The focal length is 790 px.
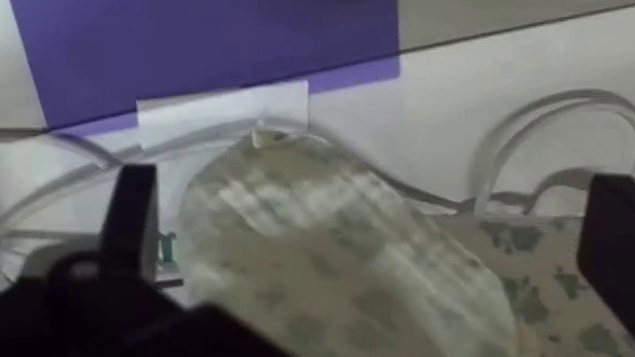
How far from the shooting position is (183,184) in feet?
1.907

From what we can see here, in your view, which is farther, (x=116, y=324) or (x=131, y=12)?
(x=131, y=12)

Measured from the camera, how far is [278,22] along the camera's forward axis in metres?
0.543

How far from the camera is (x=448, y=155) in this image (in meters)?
0.640

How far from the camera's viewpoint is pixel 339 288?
0.304m

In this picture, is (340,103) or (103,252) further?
(340,103)

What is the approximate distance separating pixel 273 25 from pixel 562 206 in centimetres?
30.3

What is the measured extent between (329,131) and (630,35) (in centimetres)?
23.4

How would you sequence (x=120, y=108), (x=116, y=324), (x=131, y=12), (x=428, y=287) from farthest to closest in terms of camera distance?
(x=120, y=108) → (x=131, y=12) → (x=428, y=287) → (x=116, y=324)

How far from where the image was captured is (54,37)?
513mm

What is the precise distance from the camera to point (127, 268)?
0.390 ft

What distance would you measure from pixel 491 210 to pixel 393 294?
15.52 inches

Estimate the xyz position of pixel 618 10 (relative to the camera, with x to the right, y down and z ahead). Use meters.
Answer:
(0.218, -0.124, 0.600)

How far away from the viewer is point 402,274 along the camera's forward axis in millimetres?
302

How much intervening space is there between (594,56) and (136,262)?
0.556 m

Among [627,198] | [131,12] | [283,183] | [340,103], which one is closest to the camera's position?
[627,198]

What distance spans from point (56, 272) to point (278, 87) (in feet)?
1.526

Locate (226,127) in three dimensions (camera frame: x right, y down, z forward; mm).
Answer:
(-68, -37, 579)

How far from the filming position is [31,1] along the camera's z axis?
495 millimetres

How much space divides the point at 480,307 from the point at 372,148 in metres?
0.344

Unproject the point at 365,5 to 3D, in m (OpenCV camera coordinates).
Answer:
(0.033, -0.121, 0.552)

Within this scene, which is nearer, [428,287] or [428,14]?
[428,287]

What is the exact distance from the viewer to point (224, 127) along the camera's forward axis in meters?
0.579
